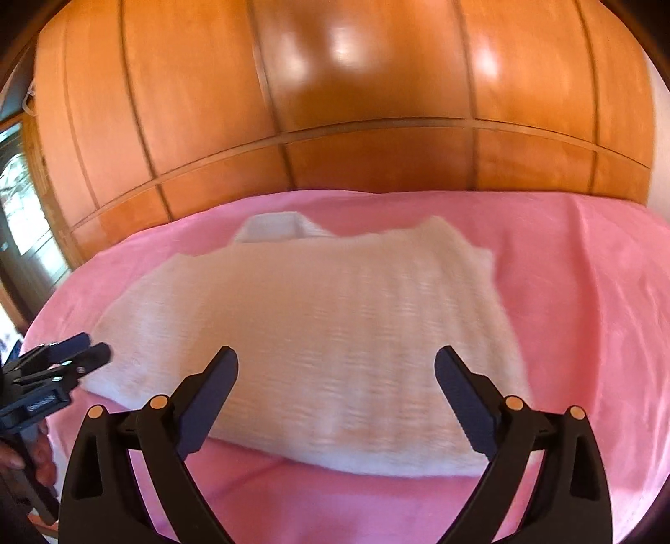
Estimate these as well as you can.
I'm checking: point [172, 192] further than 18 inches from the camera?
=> Yes.
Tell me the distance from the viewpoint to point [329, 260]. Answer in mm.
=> About 268 millimetres.
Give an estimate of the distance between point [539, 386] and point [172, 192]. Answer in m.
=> About 0.806 metres.
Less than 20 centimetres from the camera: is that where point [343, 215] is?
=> No.
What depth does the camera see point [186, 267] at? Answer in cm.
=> About 31.8 centimetres.
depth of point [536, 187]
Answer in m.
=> About 0.430 metres.
